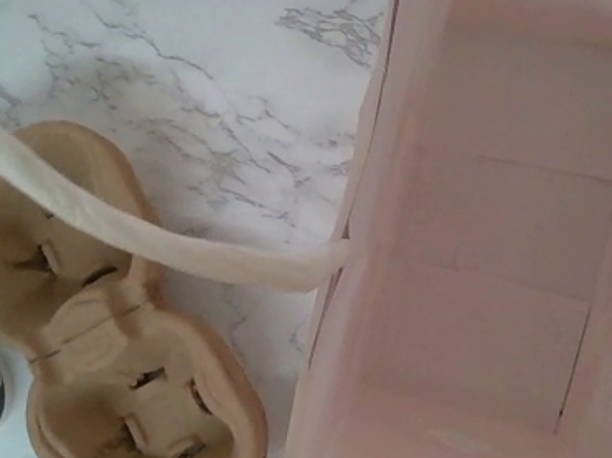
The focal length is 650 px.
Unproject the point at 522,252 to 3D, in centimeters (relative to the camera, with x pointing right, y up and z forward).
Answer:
(11.6, -1.3, 34.7)

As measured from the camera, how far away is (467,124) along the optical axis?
1.174 ft

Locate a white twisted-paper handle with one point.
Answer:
[43, 180]

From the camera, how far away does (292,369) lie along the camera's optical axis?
14.13 inches

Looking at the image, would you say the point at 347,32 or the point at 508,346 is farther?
the point at 347,32

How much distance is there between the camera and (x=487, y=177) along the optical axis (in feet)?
1.160

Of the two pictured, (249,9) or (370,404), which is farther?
(249,9)

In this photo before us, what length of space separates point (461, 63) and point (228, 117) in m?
0.134

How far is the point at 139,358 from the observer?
33.0 cm

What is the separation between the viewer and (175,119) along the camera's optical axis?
15.18 inches

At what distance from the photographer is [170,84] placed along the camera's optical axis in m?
0.388

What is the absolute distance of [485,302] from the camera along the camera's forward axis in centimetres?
34.8

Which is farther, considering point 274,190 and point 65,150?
point 274,190

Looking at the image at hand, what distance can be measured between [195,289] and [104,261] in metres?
0.052

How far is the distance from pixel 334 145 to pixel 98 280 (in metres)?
0.148

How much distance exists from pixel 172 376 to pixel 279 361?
5.9cm

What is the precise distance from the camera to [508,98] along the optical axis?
1.167 feet

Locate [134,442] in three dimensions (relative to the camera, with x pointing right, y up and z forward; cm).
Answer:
(-9.4, -11.7, 34.9)
